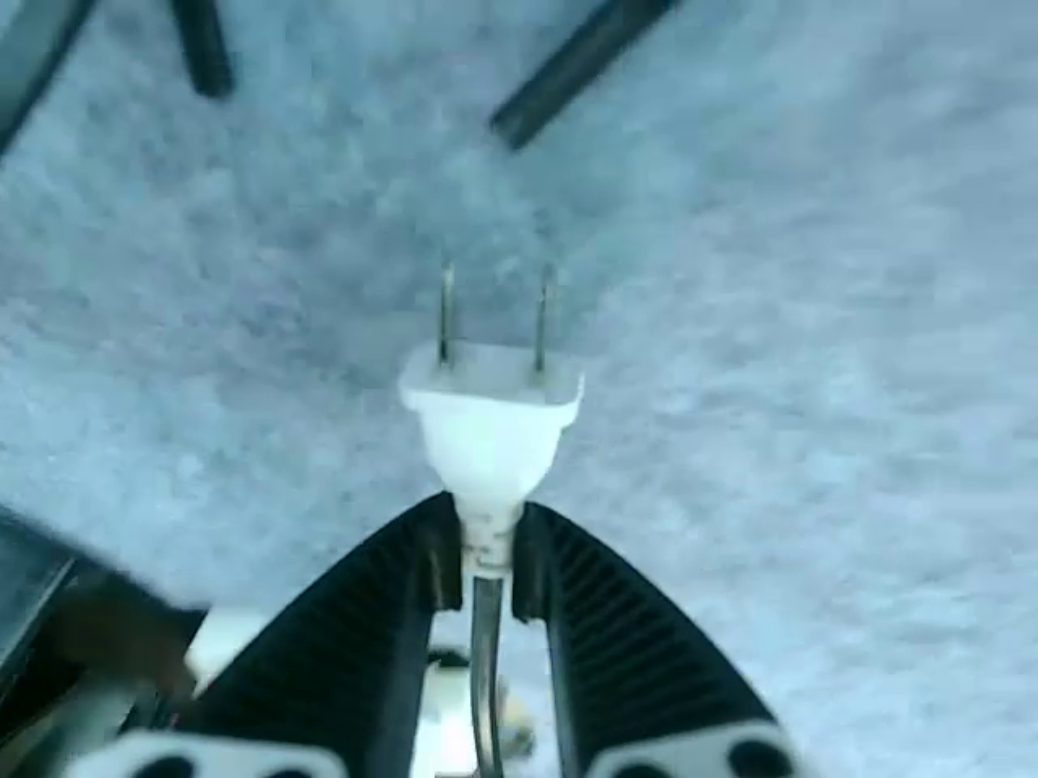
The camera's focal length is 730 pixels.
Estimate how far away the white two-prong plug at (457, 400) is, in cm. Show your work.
True size: about 2.5 cm
Edge pixels: (400, 377), (558, 442)
Size in the image = sqrt((558 - 400)^2 + (442 - 377)^2) = 171 px
Depth = focal length * true size / size in the image = 730 * 2.5 / 171 = 10.7 cm
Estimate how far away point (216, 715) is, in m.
0.081
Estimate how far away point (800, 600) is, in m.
0.178
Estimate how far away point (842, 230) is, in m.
0.099
